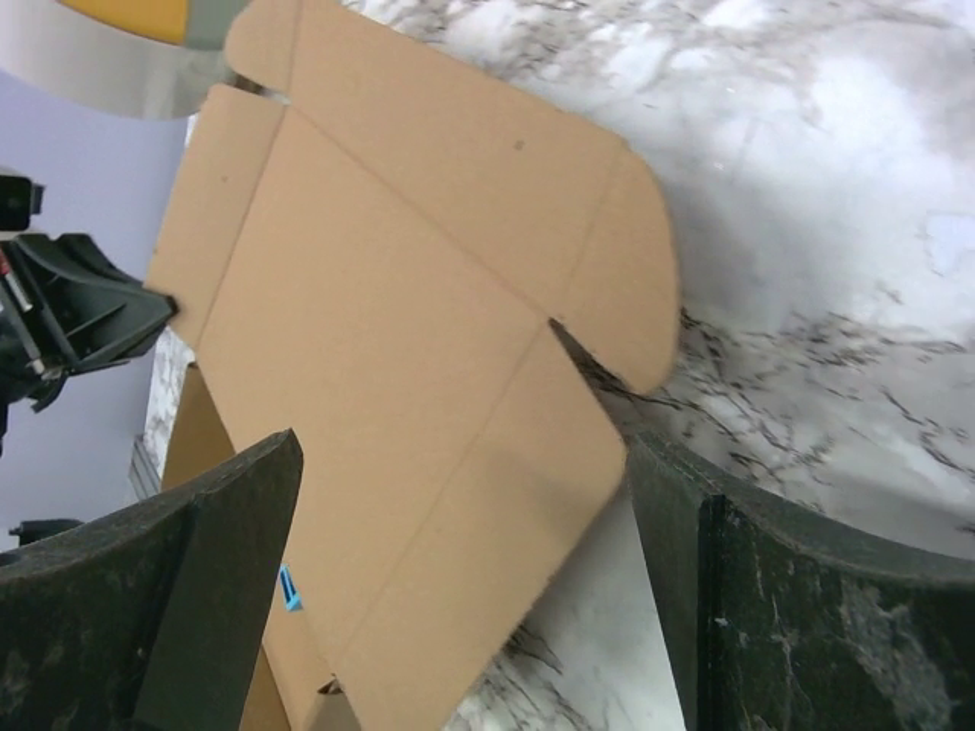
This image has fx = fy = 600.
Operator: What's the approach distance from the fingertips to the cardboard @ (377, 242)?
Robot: 0.133 m
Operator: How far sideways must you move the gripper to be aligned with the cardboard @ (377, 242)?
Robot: left by 0.042 m
